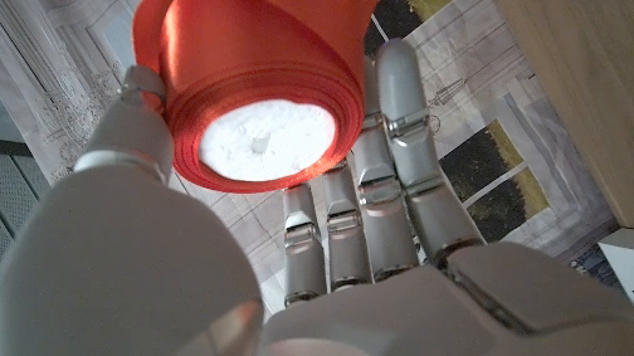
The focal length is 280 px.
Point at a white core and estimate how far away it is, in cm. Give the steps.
Position in the image: (267, 139)
Opposite edges: (201, 140), (332, 140)
Size in pixels = 332 - 201 = 131 px
Physical size: about 4.8 cm
Depth = focal length * physical size / size in pixels = 280 * 4.8 / 131 = 10.3 cm
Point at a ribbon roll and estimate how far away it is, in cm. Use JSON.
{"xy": [244, 47], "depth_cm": 8.0}
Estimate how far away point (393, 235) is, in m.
0.103
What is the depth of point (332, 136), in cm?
10.6
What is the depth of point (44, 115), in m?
0.540
